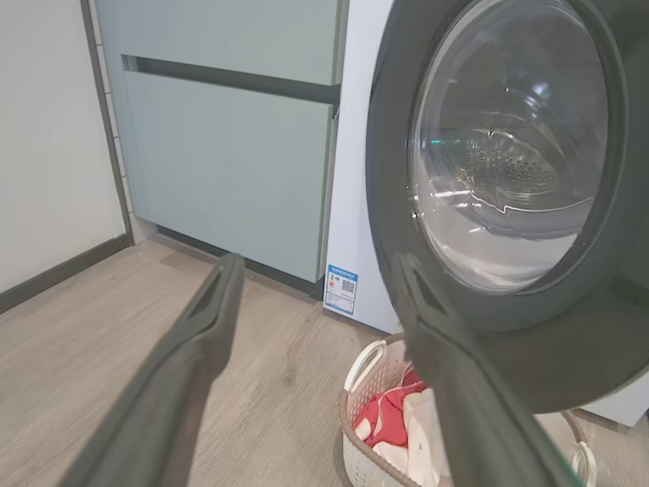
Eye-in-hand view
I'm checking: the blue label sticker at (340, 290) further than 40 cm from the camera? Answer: Yep
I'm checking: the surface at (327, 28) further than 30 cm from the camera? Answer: Yep
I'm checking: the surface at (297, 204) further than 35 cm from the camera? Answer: Yep
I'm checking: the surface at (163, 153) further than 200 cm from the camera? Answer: Nope
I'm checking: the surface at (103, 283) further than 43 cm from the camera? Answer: Yep
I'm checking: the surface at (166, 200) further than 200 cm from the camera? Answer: Nope
